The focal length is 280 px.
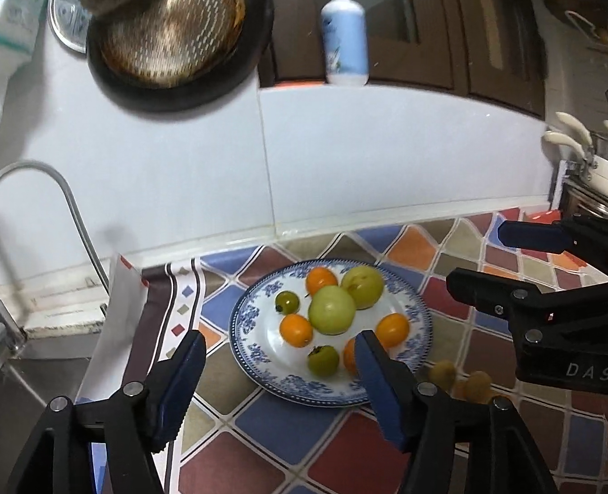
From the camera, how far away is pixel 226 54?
0.23m

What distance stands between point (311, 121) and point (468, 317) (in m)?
0.31

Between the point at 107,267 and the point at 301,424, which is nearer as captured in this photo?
the point at 301,424

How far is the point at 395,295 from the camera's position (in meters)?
0.31

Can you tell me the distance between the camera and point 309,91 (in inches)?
12.17

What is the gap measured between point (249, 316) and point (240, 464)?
16.4 centimetres

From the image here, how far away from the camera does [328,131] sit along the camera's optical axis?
340 millimetres

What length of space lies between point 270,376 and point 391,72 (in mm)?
468

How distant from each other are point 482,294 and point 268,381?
18.4 centimetres

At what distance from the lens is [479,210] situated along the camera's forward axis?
17.58 inches

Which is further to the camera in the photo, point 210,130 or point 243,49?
point 210,130

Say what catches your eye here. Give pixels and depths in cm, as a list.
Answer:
- blue-patterned white plate [409, 309]: 29.0 cm

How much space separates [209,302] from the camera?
336 mm

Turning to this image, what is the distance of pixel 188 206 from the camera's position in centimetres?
34.1

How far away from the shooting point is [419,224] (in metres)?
0.41

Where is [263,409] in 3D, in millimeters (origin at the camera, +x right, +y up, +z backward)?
(-32, -138, -206)

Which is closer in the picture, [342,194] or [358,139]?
[358,139]

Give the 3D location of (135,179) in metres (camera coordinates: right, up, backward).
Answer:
(-0.215, 0.092, -0.303)
